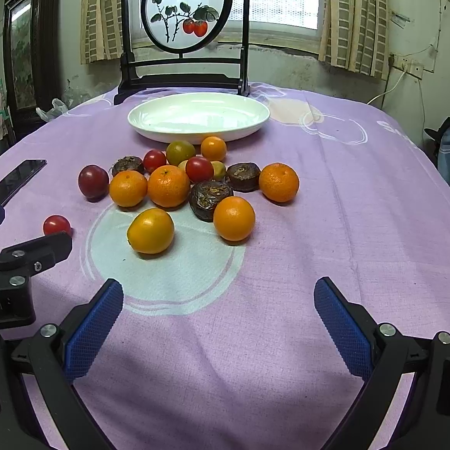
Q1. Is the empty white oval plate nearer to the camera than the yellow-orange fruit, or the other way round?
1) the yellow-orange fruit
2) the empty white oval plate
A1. 1) the yellow-orange fruit

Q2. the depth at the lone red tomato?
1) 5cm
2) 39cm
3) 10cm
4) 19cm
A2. 4) 19cm

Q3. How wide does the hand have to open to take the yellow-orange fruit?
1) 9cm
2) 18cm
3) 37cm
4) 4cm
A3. 4) 4cm

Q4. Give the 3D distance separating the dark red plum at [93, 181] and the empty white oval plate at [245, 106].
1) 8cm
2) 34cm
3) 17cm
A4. 2) 34cm

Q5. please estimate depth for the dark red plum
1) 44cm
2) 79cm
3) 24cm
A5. 3) 24cm

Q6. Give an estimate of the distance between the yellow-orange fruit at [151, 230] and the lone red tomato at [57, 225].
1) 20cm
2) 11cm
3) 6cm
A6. 2) 11cm

